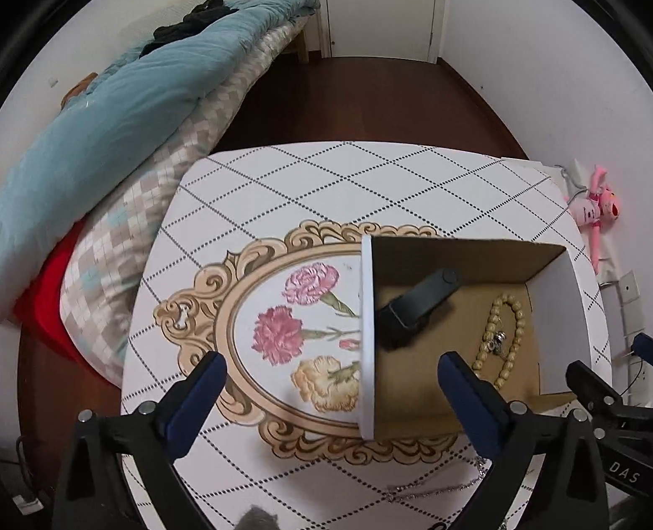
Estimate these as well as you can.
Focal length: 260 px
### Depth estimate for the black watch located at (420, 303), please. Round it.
Around 0.15 m

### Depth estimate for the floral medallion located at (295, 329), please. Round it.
Around 0.20 m

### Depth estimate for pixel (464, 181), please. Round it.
Around 0.26 m

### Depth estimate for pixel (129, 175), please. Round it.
Around 0.28 m

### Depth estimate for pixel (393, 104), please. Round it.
Around 1.10 m

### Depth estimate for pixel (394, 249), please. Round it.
Around 0.16 m

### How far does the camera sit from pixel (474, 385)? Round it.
Around 0.07 m

